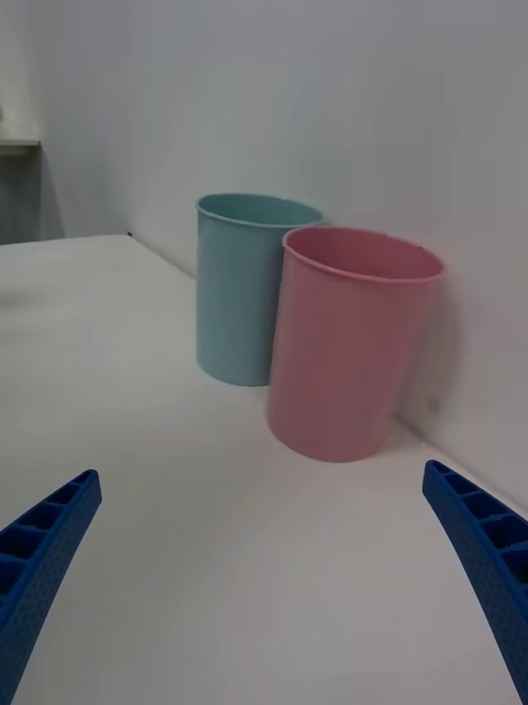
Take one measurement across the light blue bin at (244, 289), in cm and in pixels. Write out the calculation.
Real size ≈ 26.4 cm
Edges: (257, 386), (260, 195)
Apparent size = √((260 - 257)² + (386 - 195)²) = 191 px
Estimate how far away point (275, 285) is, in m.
0.51
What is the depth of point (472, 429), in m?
0.49
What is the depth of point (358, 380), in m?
0.43
